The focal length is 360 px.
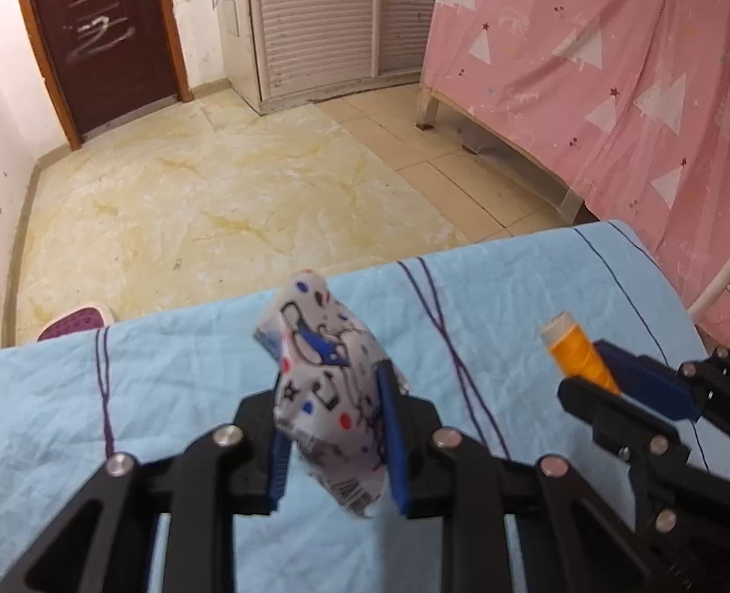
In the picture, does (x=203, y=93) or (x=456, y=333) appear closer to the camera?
(x=456, y=333)

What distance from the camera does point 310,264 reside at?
119.2 cm

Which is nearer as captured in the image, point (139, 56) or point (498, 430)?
point (498, 430)

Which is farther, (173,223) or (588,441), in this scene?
(173,223)

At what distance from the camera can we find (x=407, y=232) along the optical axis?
1.303m

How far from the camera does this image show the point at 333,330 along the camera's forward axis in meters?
0.103

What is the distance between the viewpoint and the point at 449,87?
143.5cm

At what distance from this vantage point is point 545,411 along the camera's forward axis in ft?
0.590

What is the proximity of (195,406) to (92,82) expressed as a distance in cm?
242.2

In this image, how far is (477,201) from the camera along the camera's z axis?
4.711ft

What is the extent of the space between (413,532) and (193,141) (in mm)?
1977

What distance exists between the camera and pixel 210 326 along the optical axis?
193mm

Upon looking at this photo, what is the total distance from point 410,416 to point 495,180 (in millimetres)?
1664

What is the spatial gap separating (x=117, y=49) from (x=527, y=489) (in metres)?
2.507

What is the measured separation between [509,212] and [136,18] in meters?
2.326

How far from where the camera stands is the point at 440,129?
1761 millimetres

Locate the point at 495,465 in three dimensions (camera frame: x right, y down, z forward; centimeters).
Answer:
(2.9, 3.7, 6.9)

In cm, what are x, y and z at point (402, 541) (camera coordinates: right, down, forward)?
(2.0, 11.4, 13.8)

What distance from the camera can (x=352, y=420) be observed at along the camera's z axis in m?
0.086

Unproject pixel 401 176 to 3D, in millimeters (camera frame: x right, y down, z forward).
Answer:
(165, -522, 1498)

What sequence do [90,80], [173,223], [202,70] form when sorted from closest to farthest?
[173,223], [90,80], [202,70]

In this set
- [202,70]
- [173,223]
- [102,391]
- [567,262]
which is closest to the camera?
[102,391]

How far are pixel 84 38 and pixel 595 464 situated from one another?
2573mm
